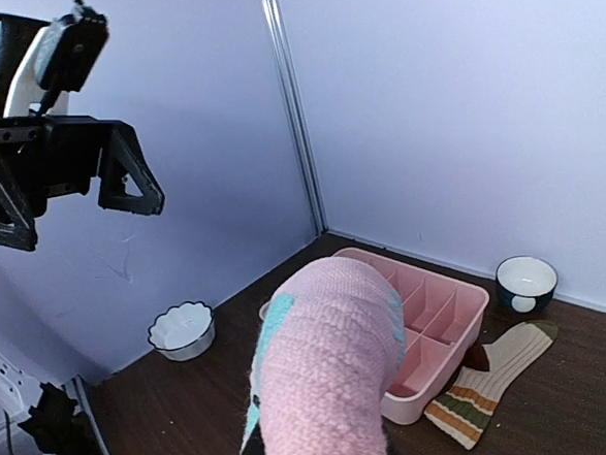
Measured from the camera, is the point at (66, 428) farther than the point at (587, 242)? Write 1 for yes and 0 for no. 0
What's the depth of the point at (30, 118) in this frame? ~6.9 inches
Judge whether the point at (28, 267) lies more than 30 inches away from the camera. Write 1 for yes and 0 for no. 0
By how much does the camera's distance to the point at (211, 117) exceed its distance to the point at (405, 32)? ~6.1 inches
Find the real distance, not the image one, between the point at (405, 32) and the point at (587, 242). ~19.6 inches
